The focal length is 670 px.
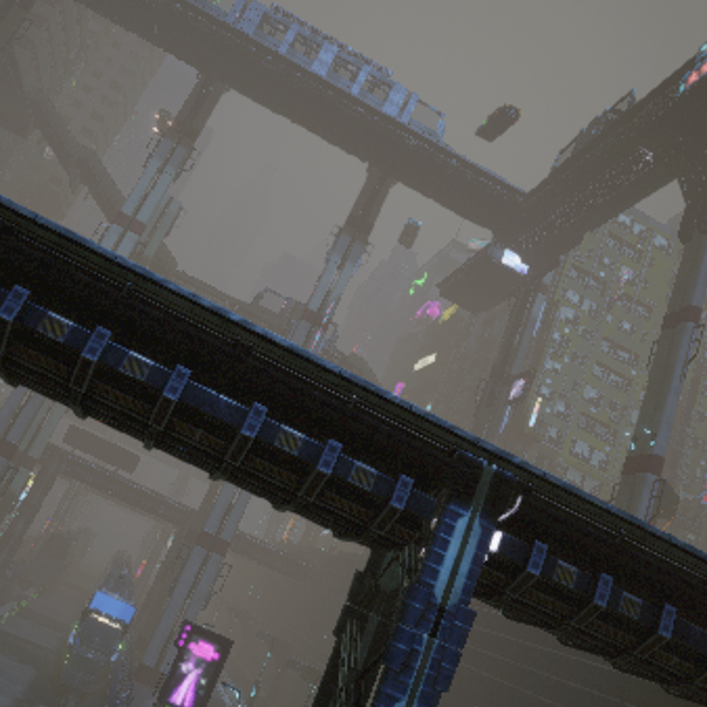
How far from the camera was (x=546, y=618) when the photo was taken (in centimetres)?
1207

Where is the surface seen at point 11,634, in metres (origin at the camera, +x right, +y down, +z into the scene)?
(-23.37, 19.16, 43.65)

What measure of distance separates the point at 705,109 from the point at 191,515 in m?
50.7

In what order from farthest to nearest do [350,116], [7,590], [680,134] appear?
[7,590], [350,116], [680,134]

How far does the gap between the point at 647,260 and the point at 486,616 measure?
55.8 m

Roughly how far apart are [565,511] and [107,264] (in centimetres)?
862

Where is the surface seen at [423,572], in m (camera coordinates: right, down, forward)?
(1.09, 3.54, 10.83)

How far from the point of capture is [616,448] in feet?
231

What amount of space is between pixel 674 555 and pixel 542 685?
58.6 ft

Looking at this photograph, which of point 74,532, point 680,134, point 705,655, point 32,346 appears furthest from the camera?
point 74,532

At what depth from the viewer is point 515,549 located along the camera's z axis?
1142 centimetres

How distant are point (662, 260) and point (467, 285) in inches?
1074

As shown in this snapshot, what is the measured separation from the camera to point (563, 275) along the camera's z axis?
73515 mm

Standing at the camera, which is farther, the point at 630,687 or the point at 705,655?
the point at 630,687

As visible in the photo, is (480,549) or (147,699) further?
(147,699)

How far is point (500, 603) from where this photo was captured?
40.4ft

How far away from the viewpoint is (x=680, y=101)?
39.1 metres

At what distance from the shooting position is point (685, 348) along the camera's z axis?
37.3 m

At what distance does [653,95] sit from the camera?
4027 centimetres

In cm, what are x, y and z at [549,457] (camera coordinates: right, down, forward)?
(1910, 1034, 6767)

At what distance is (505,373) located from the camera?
5513cm

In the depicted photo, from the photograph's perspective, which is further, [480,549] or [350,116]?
[350,116]

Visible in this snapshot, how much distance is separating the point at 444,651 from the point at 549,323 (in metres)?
63.2
